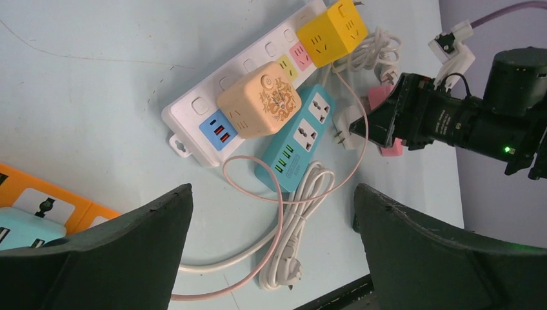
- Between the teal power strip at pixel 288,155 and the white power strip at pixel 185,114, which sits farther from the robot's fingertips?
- The teal power strip
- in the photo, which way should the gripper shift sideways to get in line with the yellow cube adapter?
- Right
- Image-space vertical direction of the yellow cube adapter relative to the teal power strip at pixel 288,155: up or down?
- Up
